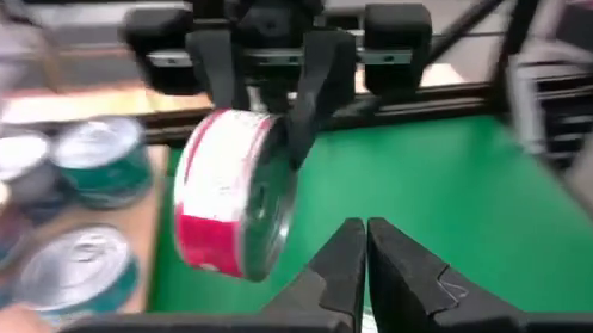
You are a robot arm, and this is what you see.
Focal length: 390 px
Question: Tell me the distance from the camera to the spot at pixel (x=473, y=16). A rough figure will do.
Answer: The depth is 20 inches.

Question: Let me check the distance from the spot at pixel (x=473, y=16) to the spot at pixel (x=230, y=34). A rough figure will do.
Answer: Estimated: 16 inches.

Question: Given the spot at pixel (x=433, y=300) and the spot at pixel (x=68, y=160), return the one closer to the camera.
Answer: Going with the spot at pixel (x=433, y=300).

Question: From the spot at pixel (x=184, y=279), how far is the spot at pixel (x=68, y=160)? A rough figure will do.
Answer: Best guess: 6 inches.

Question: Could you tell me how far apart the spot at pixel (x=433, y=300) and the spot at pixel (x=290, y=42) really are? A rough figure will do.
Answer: I'd say 8 inches.

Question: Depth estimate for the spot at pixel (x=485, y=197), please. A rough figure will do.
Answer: Close to 19 inches.

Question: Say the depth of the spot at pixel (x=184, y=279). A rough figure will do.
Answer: I'd say 16 inches.

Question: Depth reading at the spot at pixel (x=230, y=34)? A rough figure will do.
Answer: The camera is 9 inches from the spot at pixel (x=230, y=34).

